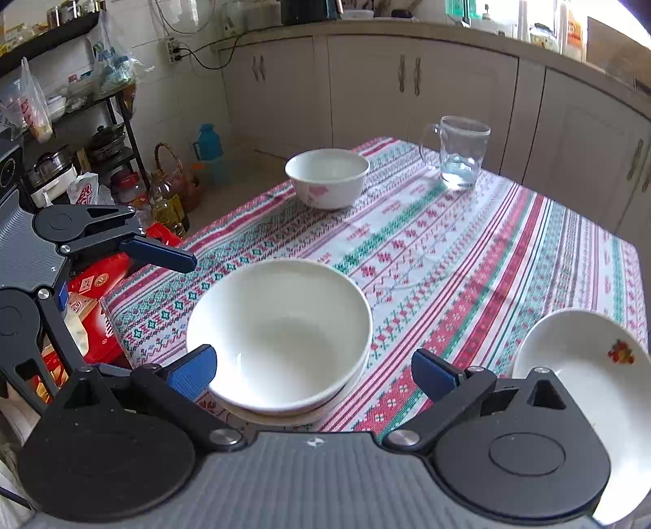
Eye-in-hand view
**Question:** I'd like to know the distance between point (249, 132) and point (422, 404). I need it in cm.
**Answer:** About 180.1 cm

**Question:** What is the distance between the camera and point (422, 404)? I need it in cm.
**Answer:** About 19.8 cm

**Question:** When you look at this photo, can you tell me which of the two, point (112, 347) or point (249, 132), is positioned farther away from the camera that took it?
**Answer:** Point (249, 132)

